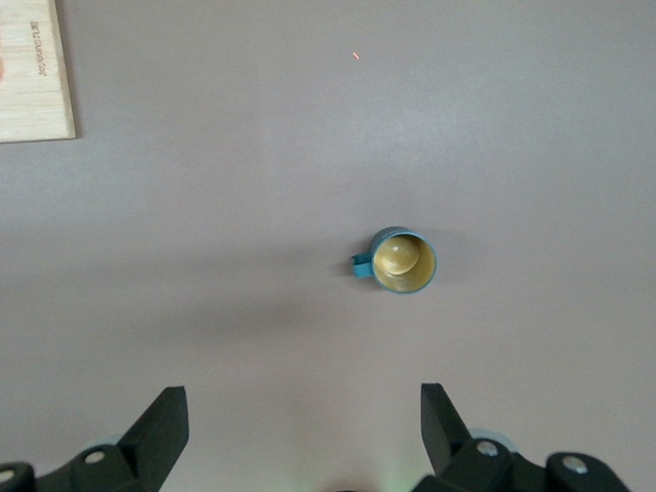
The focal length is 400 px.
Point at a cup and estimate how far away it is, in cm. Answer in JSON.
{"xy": [400, 258], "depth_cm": 58.2}
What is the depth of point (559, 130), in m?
0.557
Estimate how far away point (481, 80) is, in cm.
54.9
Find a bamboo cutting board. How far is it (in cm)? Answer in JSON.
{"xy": [35, 97], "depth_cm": 54.5}
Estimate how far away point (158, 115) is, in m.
0.568
